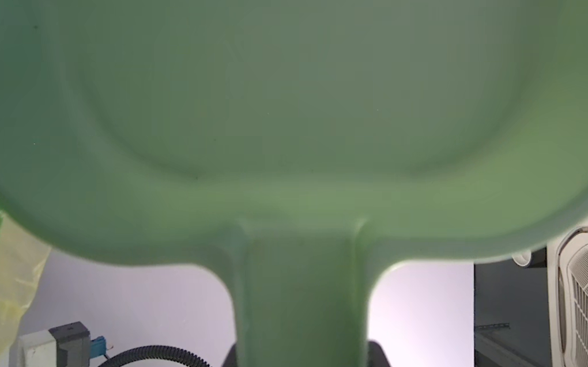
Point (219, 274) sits 8 centimetres from the camera.
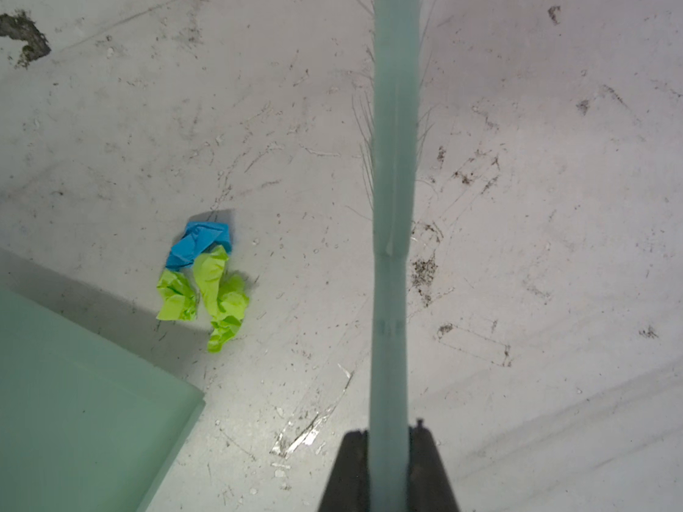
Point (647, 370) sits 26 centimetres from the camera.
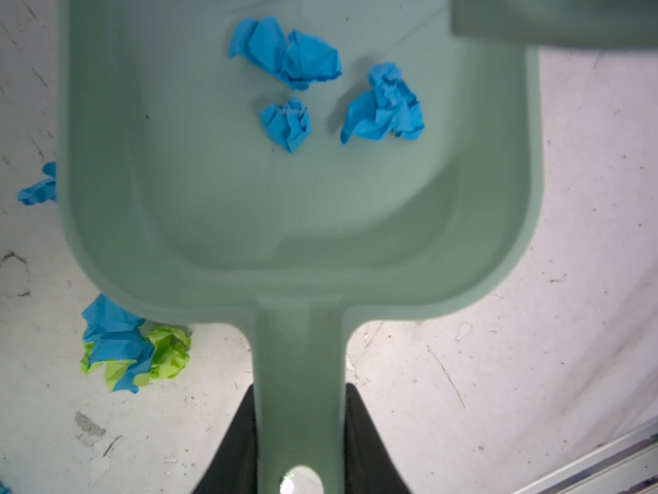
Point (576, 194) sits 13 centimetres from the camera.
